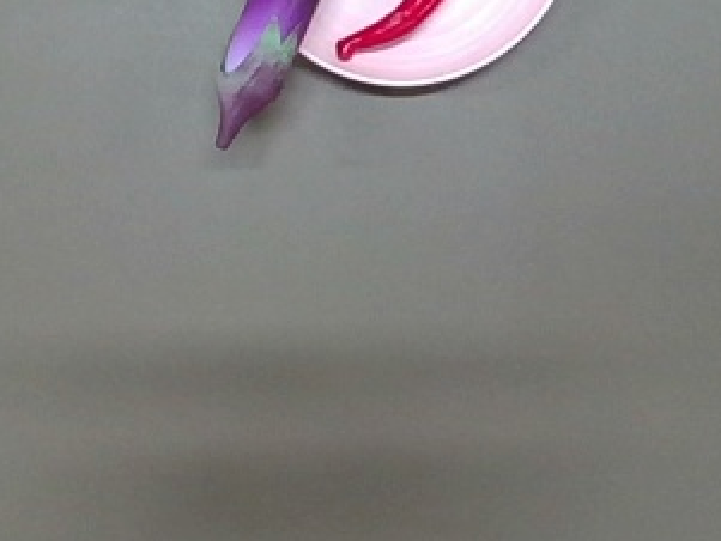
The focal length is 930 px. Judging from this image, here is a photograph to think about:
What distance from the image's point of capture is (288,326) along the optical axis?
0.571m

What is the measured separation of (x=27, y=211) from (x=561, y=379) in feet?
1.129

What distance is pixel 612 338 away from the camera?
1.903 feet

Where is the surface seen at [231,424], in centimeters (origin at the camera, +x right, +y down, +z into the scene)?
(-8.2, 9.7, 57.8)

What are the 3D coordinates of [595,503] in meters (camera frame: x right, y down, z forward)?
(0.146, 0.147, 0.592)

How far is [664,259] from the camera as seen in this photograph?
575 mm

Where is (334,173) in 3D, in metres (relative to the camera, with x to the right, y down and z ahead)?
(-0.017, -0.058, 0.561)

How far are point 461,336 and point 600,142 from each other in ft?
0.468

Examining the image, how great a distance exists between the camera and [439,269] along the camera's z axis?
0.571 m

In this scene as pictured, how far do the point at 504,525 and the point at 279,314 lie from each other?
0.195m

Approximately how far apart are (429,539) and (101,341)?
0.793ft

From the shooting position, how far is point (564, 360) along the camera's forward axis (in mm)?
580

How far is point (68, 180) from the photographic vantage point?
0.555 m

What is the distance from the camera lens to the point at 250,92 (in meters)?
0.492

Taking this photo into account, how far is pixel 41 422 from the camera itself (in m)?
0.573

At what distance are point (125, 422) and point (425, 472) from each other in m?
0.191

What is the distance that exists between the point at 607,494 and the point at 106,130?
38.3 centimetres

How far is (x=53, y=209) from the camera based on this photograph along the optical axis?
55.7cm
